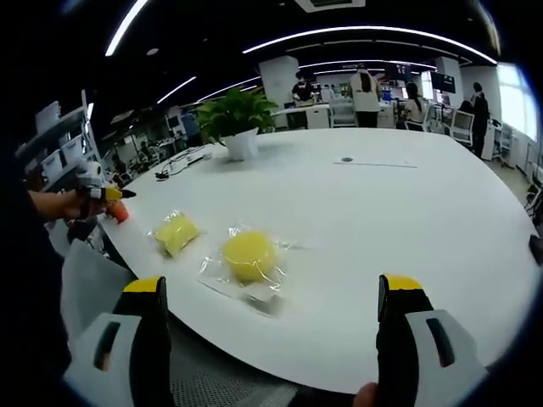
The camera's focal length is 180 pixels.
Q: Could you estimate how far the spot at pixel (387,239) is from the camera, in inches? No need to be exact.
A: 10
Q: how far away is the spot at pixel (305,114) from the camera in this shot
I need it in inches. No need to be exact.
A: 122
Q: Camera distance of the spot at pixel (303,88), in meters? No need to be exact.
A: 3.62
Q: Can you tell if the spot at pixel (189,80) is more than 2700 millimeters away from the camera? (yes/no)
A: Yes.
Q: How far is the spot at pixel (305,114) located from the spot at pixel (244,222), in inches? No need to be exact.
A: 128
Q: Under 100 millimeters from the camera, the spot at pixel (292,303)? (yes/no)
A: No.
